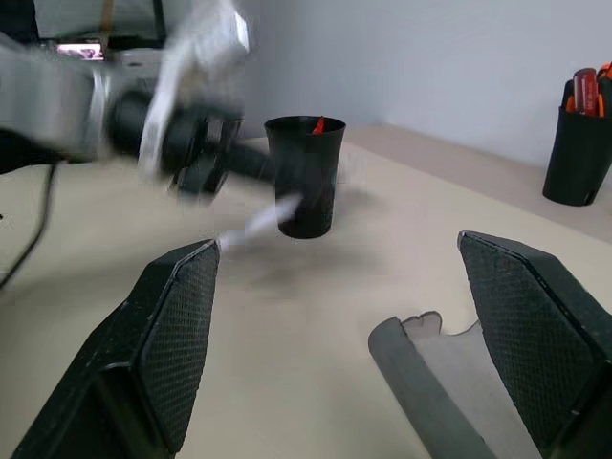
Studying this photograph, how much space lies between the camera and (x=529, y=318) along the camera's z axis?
0.071m

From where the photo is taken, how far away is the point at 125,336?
6.0 cm

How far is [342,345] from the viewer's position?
0.266 metres

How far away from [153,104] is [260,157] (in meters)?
0.076

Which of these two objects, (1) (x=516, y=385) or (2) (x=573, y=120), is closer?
(1) (x=516, y=385)

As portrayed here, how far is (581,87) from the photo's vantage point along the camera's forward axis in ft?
1.537

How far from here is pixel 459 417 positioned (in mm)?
185

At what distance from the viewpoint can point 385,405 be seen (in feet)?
0.738

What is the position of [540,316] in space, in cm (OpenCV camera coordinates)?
(4.3, 1.6, 6.8)

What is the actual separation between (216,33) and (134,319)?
0.217 metres

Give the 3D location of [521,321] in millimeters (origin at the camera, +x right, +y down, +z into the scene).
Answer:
(43, 18, 73)

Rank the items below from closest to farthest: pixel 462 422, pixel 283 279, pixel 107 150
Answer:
1. pixel 462 422
2. pixel 107 150
3. pixel 283 279

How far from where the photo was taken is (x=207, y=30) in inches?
9.18

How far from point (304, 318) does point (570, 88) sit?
18.69 inches

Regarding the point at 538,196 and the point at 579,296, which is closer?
the point at 579,296

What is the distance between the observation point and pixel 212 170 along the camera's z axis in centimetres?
25.6

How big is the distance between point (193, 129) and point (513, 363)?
0.728ft
